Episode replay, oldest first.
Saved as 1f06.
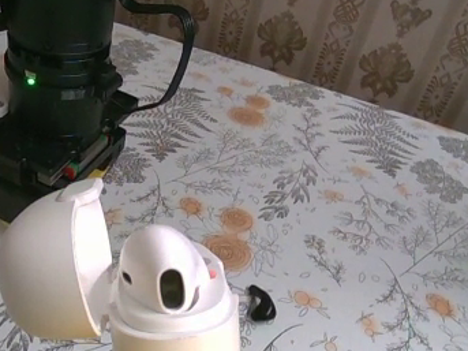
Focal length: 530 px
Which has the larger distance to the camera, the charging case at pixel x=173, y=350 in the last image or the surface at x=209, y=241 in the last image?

the surface at x=209, y=241 in the last image

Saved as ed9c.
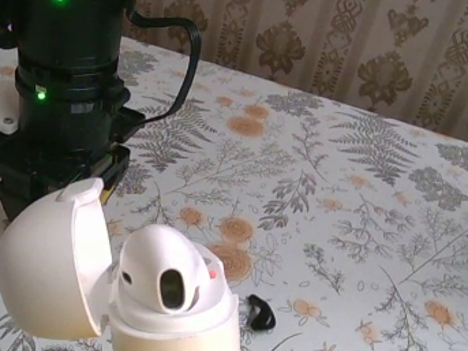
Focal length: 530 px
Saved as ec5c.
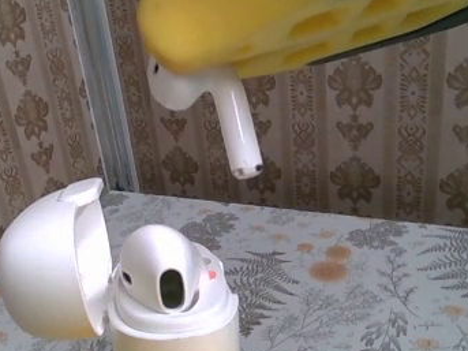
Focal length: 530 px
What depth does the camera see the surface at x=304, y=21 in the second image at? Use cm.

71.4 centimetres

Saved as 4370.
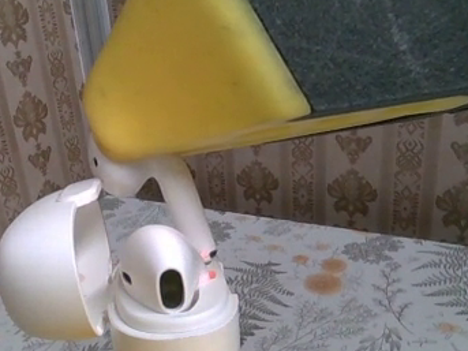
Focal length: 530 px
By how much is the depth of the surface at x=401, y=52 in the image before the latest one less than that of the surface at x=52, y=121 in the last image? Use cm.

11.6 centimetres

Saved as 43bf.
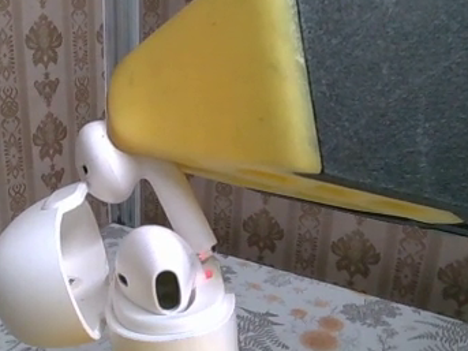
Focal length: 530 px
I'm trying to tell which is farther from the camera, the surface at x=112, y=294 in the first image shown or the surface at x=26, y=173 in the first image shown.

the surface at x=26, y=173 in the first image shown

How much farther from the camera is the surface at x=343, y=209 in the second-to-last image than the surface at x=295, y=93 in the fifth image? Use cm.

69.7 centimetres

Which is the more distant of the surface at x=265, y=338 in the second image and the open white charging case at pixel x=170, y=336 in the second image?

the surface at x=265, y=338 in the second image

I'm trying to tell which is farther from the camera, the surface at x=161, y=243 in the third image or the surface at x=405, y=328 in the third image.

the surface at x=405, y=328 in the third image

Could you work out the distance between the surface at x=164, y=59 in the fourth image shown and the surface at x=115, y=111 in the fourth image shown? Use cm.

1.4 centimetres

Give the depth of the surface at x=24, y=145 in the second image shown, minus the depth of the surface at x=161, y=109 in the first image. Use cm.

-24.9 centimetres

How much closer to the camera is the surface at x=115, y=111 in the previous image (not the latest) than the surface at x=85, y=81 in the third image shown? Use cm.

76.0 centimetres

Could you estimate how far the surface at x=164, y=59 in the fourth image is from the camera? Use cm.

8.2 centimetres

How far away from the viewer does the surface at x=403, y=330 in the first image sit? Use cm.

37.6 centimetres

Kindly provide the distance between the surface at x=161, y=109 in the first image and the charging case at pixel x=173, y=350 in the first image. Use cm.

49.6 centimetres

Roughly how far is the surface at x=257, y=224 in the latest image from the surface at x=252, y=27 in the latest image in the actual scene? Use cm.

75.4 centimetres

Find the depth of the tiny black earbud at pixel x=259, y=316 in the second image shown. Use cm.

35.8 centimetres

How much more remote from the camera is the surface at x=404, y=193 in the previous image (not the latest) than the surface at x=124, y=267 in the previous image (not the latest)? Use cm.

64.7 centimetres

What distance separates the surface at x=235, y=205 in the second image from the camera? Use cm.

46.6 centimetres

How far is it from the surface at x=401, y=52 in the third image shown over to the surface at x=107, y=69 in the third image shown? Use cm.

43.9 centimetres

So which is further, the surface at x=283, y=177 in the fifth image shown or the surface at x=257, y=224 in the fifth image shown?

the surface at x=257, y=224 in the fifth image shown

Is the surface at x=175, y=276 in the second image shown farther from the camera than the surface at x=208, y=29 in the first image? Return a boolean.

false

